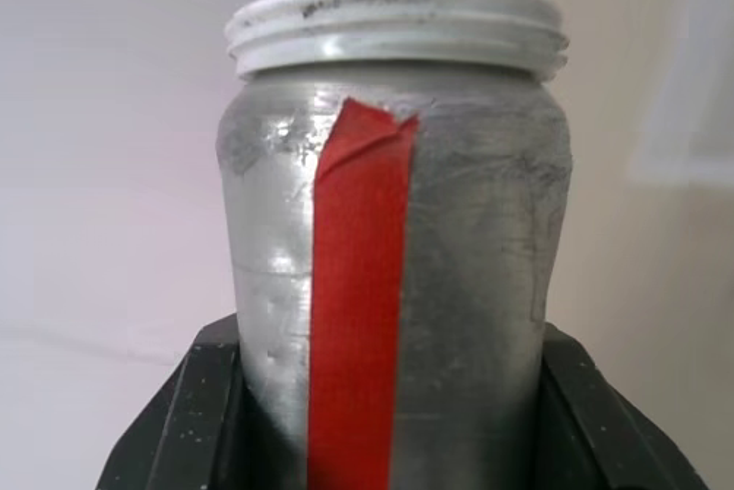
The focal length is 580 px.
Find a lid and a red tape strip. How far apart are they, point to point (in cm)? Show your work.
Lid: at (410, 18), depth: about 5.7 cm
Red tape strip: at (361, 179), depth: about 5.8 cm
Offset in the image plane: about 1.7 cm
Depth offset = 5.8 - 5.7 = 0.1 cm
Straight-line distance = sqrt(offset in the image plane^2 + depth offset^2) = sqrt(1.7^2 + 0.1^2) = 1.7 cm
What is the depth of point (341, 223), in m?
0.059
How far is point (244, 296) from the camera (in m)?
0.069
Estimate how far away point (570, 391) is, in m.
0.070
